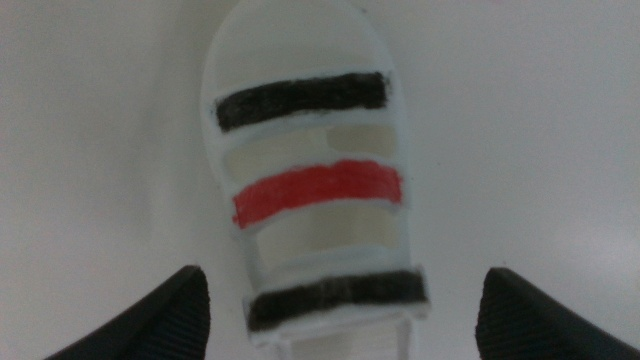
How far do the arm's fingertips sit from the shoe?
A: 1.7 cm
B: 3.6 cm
B
